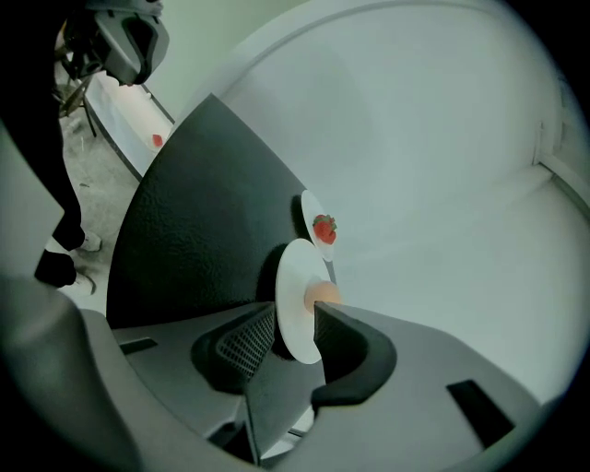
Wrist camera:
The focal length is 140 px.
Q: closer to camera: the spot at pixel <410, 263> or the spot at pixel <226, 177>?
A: The spot at pixel <226, 177> sits closer.
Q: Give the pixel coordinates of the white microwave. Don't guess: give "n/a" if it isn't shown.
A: n/a
